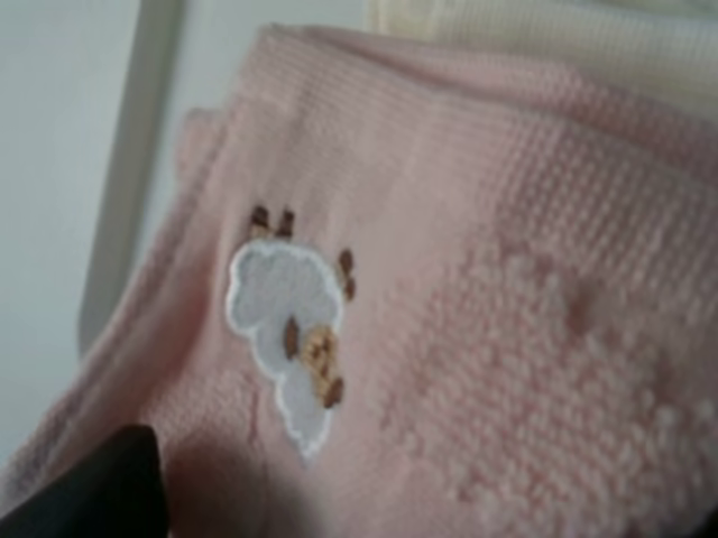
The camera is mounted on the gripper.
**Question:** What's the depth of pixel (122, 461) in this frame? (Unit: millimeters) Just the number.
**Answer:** 103

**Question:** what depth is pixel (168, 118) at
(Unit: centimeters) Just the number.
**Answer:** 24.0

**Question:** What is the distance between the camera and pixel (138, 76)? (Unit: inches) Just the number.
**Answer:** 9.8

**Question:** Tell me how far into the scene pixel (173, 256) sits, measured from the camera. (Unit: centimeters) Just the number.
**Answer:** 12.9

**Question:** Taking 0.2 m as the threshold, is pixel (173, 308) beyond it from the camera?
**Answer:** no

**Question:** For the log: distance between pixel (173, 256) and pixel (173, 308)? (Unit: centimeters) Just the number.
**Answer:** 1.0

